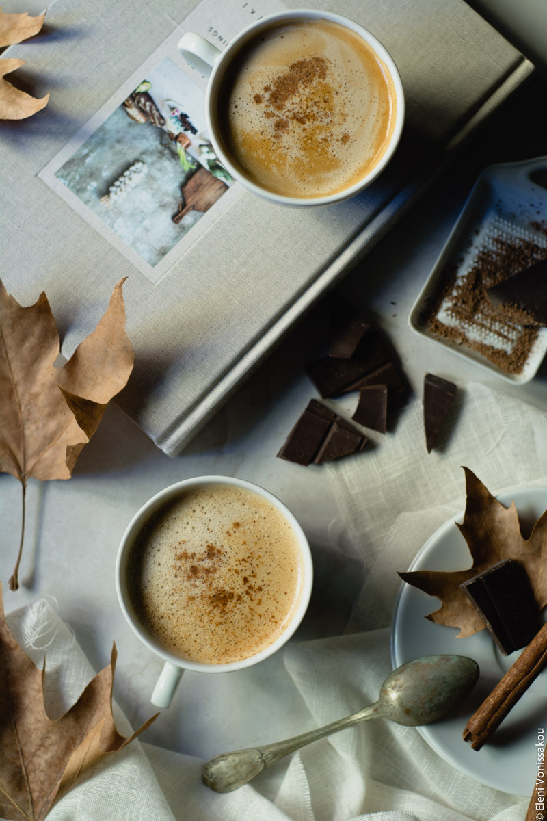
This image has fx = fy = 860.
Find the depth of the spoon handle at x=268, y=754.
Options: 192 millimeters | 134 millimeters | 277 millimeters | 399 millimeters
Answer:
399 millimeters
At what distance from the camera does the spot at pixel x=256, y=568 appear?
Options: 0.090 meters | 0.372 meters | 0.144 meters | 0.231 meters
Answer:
0.372 meters
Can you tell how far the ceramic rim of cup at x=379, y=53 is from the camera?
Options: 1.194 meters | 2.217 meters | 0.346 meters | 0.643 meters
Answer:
0.346 meters
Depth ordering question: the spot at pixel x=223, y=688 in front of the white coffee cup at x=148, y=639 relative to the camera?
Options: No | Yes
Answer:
No
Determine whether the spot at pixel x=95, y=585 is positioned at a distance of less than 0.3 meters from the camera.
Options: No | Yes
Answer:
No
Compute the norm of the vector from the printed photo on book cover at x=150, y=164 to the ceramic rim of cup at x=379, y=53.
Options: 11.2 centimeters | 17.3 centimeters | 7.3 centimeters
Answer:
11.2 centimeters
